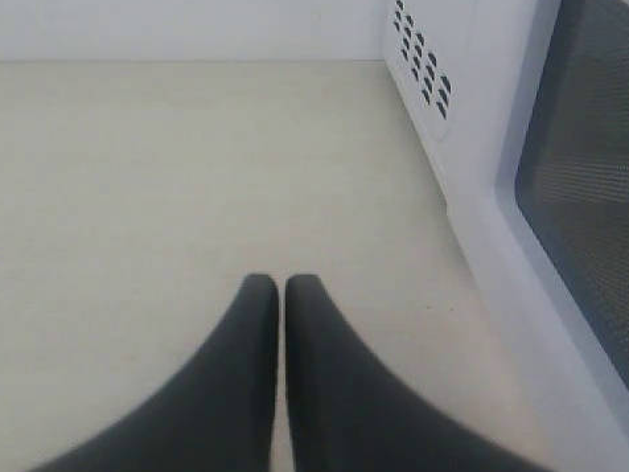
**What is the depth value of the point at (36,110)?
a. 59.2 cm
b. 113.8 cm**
a. 59.2 cm

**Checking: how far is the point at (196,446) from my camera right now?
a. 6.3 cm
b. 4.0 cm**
a. 6.3 cm

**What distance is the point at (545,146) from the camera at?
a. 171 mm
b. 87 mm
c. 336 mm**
c. 336 mm

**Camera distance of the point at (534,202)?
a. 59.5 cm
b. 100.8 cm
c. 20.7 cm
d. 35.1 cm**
d. 35.1 cm

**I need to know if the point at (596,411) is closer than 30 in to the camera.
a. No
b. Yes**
b. Yes

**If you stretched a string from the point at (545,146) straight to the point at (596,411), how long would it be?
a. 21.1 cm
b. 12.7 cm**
b. 12.7 cm

